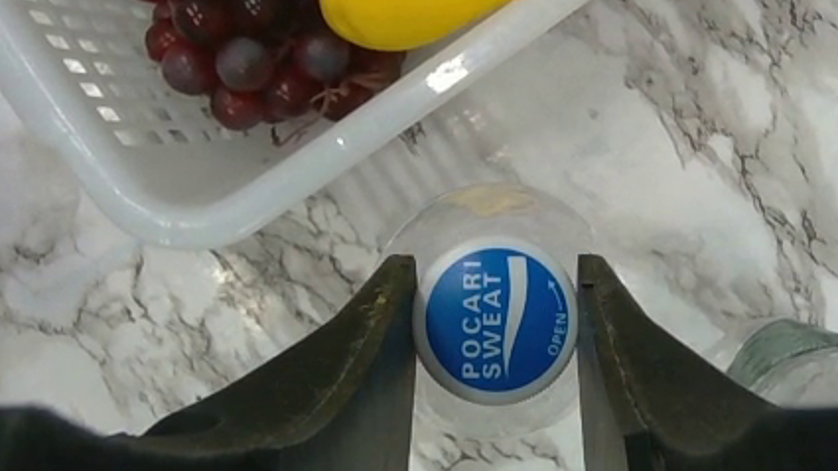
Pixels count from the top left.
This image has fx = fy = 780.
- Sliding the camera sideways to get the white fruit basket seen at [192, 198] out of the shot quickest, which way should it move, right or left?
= right
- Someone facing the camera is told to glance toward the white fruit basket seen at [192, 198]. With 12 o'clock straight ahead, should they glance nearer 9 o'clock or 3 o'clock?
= 3 o'clock
